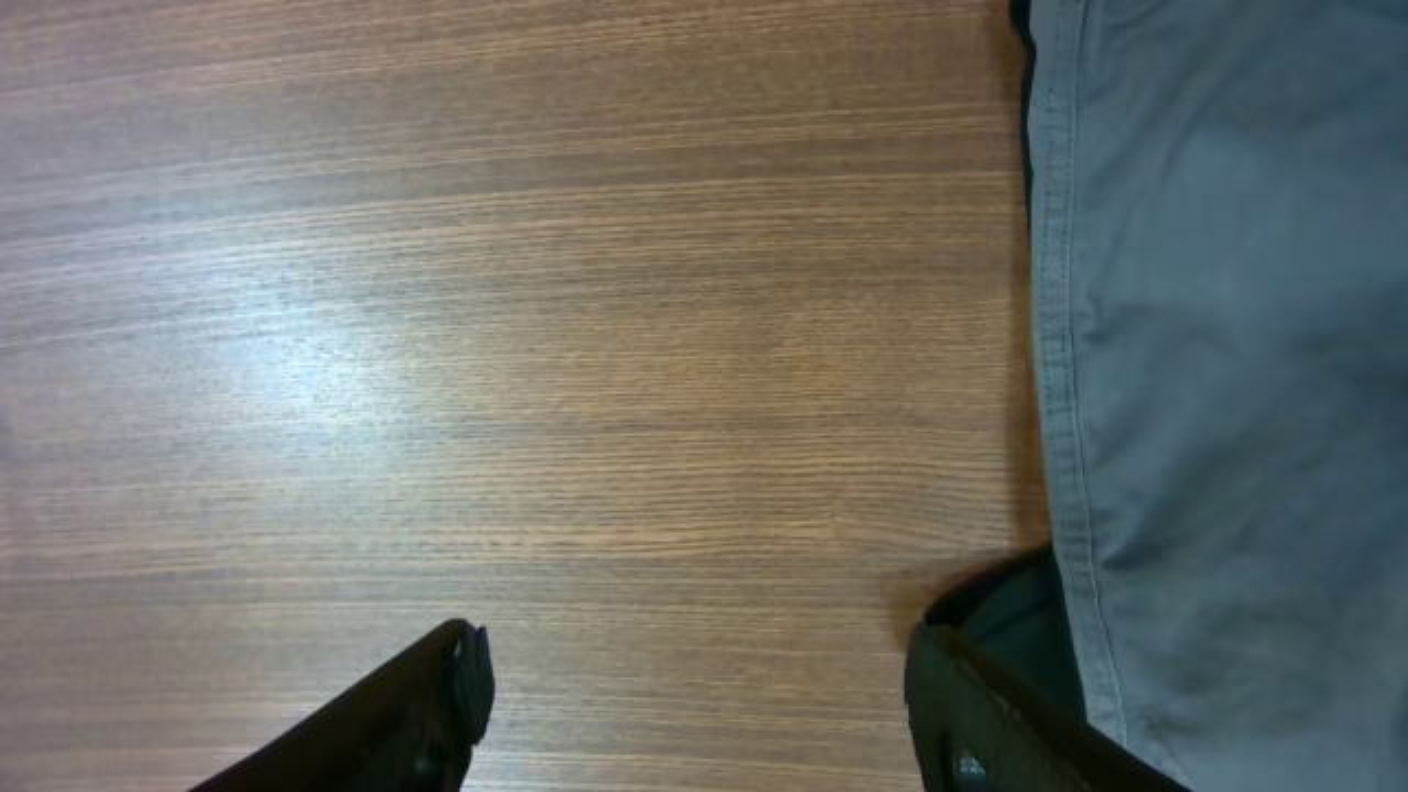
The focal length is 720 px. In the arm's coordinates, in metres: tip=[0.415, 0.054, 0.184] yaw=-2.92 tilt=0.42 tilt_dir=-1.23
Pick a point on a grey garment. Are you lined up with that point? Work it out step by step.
Grey garment: pixel (1233, 331)
Spot straight below the gripper: (725, 475)
Offset right in the picture ≈ 0.188 m
Offset up in the picture ≈ 0.057 m
Picture right, in the arm's axes = (cos(yaw), sin(yaw)) = (cos(-2.92), sin(-2.92)) = (-0.976, -0.220)
Picture up, in the arm's axes = (-sin(yaw), cos(yaw)) = (0.220, -0.976)
Move = offset right * picture right + offset up * picture up = 0.188 * (-0.976, -0.220) + 0.057 * (0.220, -0.976) = (-0.171, -0.097) m
Target = tip + move = (0.415, 0.054) + (-0.171, -0.097) = (0.244, -0.043) m
Length of the move = sqrt((-0.171)^2 + (-0.097)^2) = 0.197 m
Lined up (within 0.02 m)? 0.197 >= 0.02, so no
